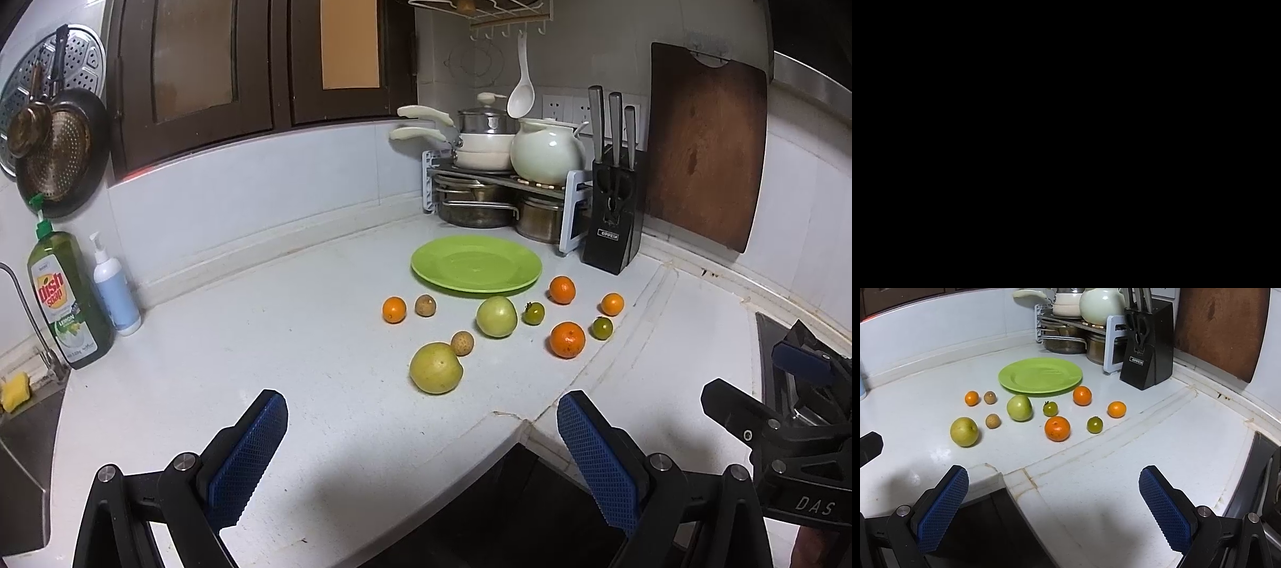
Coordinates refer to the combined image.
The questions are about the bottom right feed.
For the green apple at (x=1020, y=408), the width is 2 in.
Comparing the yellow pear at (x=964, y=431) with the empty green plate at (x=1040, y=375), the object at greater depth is the empty green plate.
